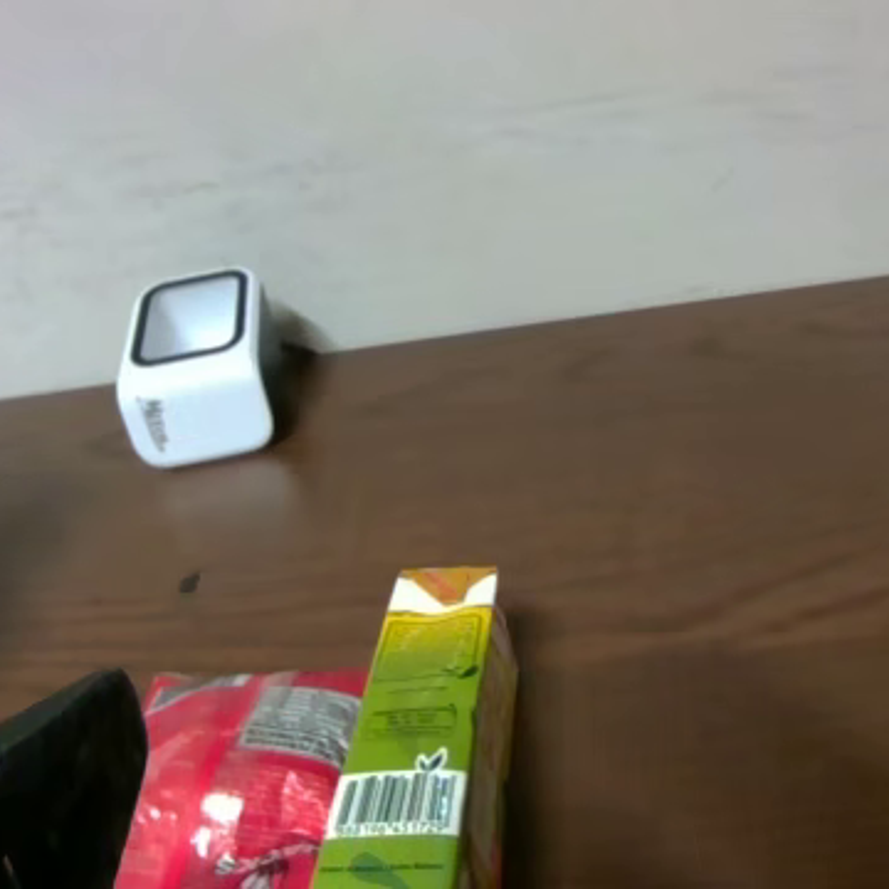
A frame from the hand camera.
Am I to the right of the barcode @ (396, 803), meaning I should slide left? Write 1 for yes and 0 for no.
1
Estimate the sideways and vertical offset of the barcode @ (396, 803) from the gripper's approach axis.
36 millimetres left; 107 millimetres down.
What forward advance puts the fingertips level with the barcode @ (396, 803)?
83 millimetres.
